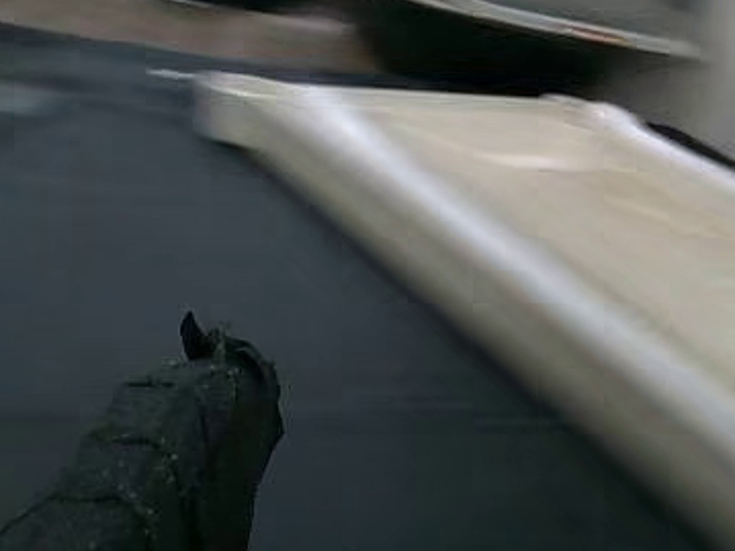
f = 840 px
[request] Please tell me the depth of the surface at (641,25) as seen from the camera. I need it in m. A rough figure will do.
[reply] 0.84
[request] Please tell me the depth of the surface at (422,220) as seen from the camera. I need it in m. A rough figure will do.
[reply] 0.44
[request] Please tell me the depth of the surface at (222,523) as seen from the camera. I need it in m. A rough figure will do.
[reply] 0.09
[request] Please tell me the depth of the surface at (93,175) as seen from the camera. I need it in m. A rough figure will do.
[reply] 0.48
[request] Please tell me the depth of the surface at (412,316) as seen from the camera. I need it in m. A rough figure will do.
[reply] 0.39
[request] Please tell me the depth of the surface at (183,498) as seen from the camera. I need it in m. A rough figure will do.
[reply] 0.08
